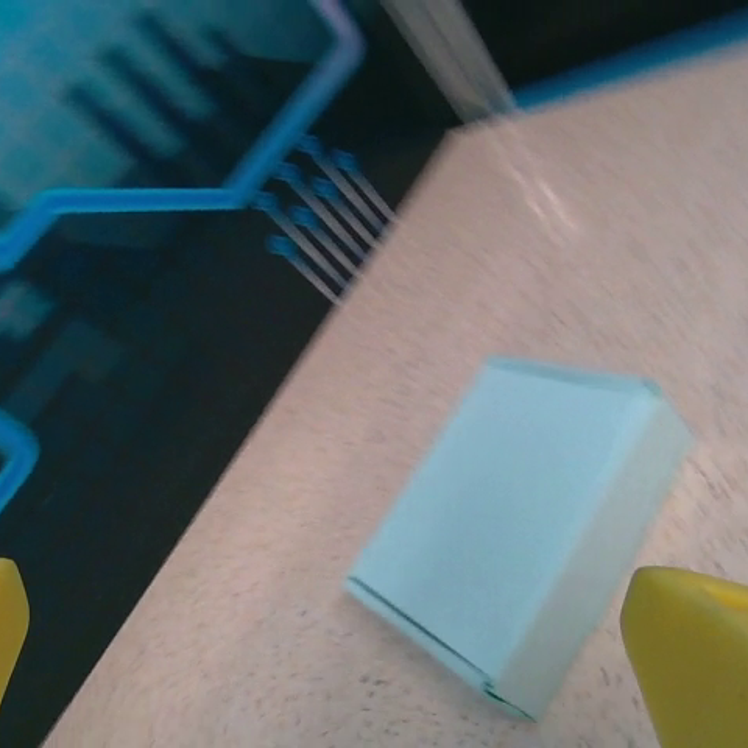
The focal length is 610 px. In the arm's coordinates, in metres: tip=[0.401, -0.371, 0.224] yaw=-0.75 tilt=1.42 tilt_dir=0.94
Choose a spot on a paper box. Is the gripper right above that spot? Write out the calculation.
Paper box: at (497, 560)
Going straight down, the gripper lands: below the picture
Offset right in the picture ≈ -0.030 m
Offset up in the picture ≈ 0.109 m
Picture right, in the arm's axes = (cos(yaw), sin(yaw)) = (cos(-0.75), sin(-0.75)) = (0.732, -0.682)
Picture up, in the arm's axes = (-sin(yaw), cos(yaw)) = (0.682, 0.732)
Move = offset right × picture right + offset up × picture up = -0.030 × (0.732, -0.682) + 0.109 × (0.682, 0.732) = (0.052, 0.100) m
New position = tip + move = (0.401, -0.371) + (0.052, 0.100) = (0.453, -0.271) m
Length of the move = √(0.052² + 0.100²) = 0.113 m
Lined up (within 0.02 m)? 0.113 ≥ 0.02, so no
